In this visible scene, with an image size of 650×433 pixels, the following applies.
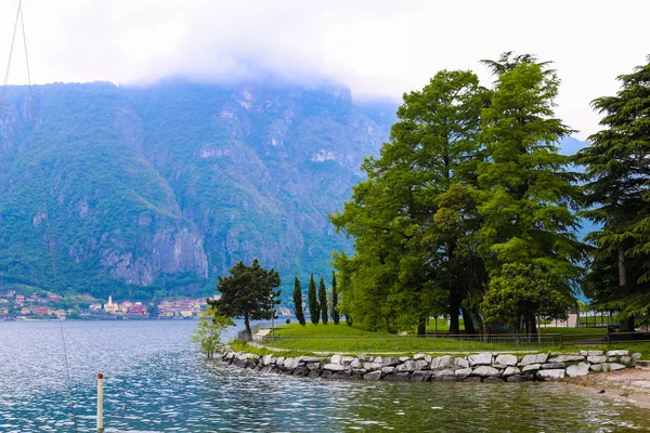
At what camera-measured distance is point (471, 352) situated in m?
40.5

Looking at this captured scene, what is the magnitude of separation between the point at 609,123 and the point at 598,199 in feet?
18.3

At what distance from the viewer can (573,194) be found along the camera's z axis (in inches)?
1879

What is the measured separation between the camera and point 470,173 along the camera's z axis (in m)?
53.0

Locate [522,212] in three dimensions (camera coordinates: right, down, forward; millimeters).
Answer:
(14841, -285, 46375)

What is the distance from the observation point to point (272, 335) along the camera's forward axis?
6081cm

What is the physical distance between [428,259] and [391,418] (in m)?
25.2

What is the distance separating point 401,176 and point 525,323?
15966 millimetres

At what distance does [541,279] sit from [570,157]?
1076 centimetres

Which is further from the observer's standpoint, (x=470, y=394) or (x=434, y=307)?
(x=434, y=307)

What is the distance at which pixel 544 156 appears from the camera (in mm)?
46344

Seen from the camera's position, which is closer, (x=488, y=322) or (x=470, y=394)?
(x=470, y=394)

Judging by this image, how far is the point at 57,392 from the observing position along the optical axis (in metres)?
38.8

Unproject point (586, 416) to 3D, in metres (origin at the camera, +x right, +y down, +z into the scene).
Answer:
(10.59, 8.09, 25.00)

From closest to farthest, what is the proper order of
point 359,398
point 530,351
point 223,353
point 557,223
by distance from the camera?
point 359,398
point 530,351
point 557,223
point 223,353

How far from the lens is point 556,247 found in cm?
4628

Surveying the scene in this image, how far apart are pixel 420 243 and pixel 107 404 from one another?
1044 inches

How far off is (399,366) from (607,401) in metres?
13.9

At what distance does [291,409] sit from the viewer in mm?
28906

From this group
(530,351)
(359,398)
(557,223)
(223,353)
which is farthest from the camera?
(223,353)

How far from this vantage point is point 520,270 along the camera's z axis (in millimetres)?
42562

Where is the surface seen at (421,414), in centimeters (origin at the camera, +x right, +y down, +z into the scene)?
(417, 850, 2656)
